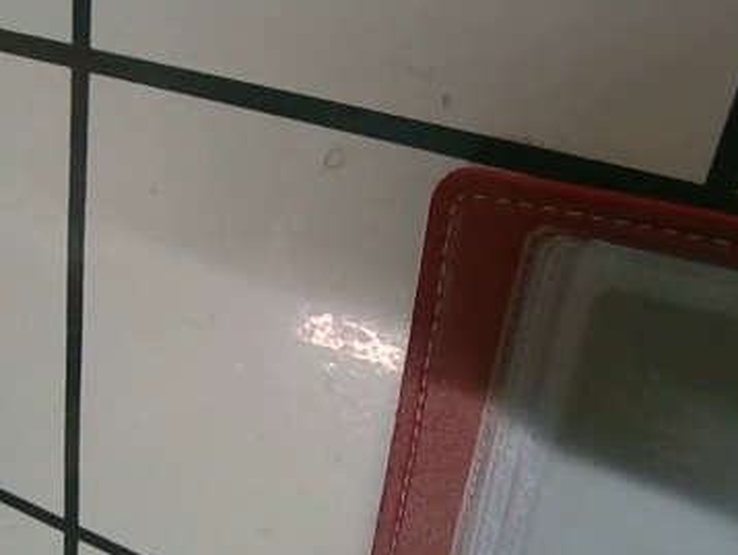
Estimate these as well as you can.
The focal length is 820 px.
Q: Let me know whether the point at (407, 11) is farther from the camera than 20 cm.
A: no
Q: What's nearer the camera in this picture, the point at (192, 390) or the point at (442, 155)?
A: Weighing the point at (192, 390) against the point at (442, 155) for camera distance, the nearer is the point at (442, 155).
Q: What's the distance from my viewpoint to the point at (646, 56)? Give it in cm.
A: The point at (646, 56) sits 10.5 cm from the camera.
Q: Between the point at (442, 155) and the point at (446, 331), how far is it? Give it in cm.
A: The estimated distance from the point at (442, 155) to the point at (446, 331) is 2.5 cm.
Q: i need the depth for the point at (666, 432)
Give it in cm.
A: The depth of the point at (666, 432) is 10.9 cm.
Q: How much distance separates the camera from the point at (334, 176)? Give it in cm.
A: From the lens, the point at (334, 176) is about 12.4 cm away.
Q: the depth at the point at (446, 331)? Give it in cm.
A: The point at (446, 331) appears at a camera distance of 12.0 cm.
